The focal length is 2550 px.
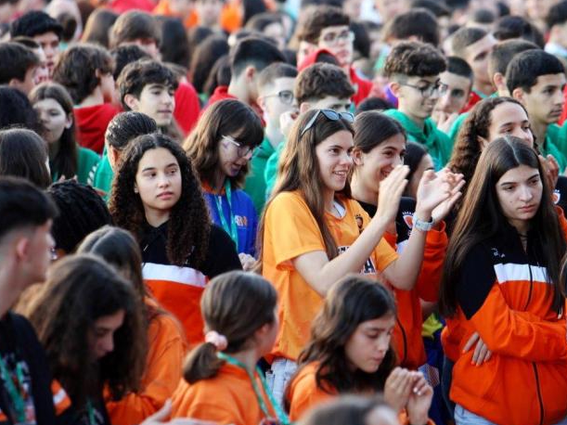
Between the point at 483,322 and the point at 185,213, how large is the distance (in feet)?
4.20

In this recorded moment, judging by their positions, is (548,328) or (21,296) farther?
(548,328)

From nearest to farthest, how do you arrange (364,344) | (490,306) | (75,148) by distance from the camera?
(364,344) → (490,306) → (75,148)

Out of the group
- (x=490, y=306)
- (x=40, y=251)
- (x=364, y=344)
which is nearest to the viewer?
(x=40, y=251)

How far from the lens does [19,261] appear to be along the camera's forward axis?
23.0ft

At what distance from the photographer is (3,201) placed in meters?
7.06

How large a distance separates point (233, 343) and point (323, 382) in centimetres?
53

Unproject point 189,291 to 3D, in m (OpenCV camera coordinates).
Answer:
(-0.37, 0.31, 9.99)

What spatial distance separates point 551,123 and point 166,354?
801cm

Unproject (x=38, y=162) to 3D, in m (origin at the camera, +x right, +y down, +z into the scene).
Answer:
(-1.02, -0.21, 10.61)

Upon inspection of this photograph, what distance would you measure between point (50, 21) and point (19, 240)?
10725 mm

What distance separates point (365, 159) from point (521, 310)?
1248 millimetres

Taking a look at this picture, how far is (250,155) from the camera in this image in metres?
12.0

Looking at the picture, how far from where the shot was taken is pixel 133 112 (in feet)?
39.4

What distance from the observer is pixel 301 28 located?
752 inches

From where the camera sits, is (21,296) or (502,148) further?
(502,148)

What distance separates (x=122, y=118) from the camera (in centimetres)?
1193

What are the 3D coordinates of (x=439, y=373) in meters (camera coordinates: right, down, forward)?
(0.77, 0.79, 12.52)

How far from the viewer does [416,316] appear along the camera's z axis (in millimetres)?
10914

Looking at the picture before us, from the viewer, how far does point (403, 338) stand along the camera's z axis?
34.7 feet

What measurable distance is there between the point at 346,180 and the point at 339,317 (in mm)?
2195

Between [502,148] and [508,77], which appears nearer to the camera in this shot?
[502,148]

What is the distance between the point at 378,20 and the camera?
104ft
